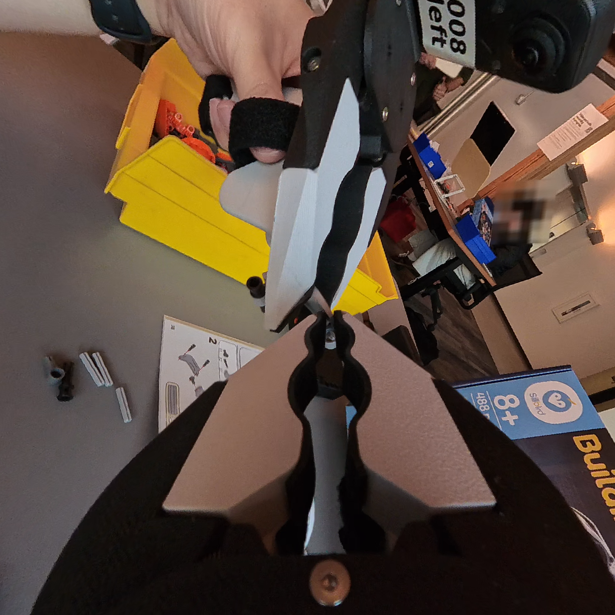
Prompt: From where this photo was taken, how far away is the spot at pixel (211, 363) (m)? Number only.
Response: 0.296

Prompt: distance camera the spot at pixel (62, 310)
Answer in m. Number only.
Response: 0.240

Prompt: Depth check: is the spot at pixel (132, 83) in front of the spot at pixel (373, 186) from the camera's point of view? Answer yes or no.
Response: No

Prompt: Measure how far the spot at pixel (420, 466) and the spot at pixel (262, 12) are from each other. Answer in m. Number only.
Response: 0.197

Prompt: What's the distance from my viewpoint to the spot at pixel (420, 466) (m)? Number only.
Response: 0.067

